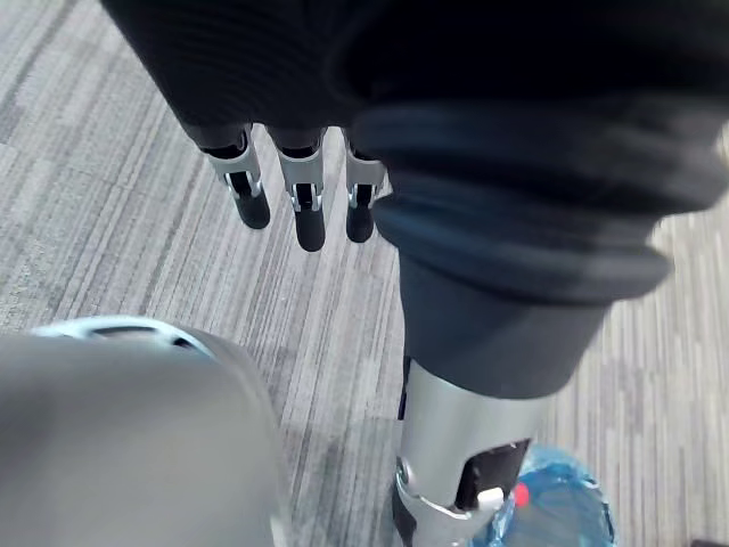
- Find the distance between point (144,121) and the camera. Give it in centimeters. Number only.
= 50.3
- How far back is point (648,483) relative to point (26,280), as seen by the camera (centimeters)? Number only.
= 33.1
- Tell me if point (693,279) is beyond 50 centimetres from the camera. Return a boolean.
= True
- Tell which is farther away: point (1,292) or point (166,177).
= point (166,177)
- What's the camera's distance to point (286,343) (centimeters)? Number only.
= 51.2
